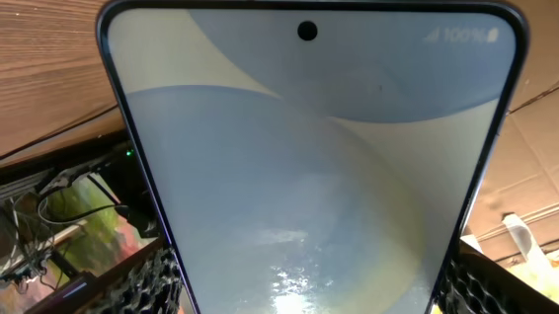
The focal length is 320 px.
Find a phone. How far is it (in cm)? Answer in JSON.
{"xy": [314, 101], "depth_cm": 6.2}
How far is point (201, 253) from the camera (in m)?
0.086
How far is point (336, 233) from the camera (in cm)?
8.0
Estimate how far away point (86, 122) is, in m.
0.383
